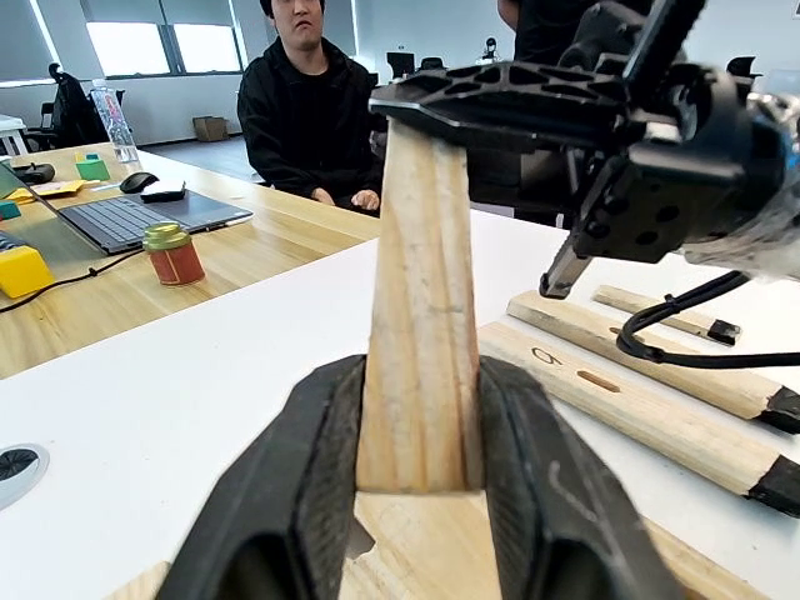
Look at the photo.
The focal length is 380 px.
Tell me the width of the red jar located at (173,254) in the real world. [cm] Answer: About 5 centimetres.
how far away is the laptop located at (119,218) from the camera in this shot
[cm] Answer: Around 69 centimetres.
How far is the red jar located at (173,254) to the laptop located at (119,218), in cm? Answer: Roughly 33 centimetres in a straight line.
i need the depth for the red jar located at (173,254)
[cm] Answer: Roughly 48 centimetres from the viewpoint.
